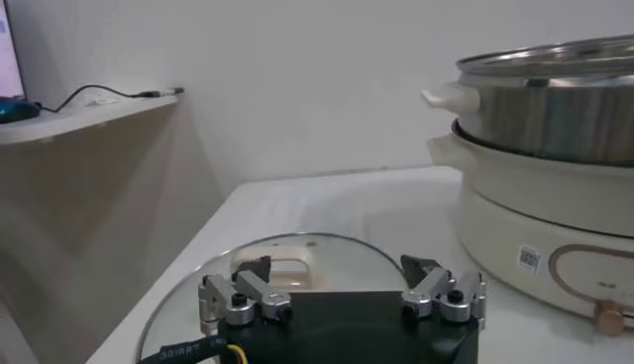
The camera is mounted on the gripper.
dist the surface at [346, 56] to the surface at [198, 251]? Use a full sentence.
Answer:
A string stretched from the surface at [346, 56] to the surface at [198, 251] would measure 43.4 cm.
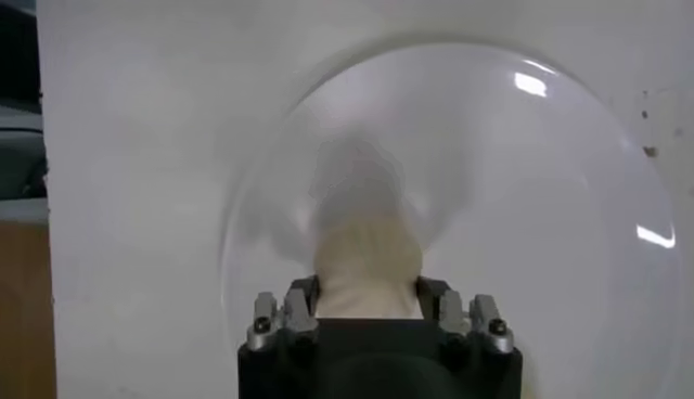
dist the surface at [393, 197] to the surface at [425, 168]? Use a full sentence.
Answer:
A string stretched from the surface at [393, 197] to the surface at [425, 168] would measure 3.0 cm.
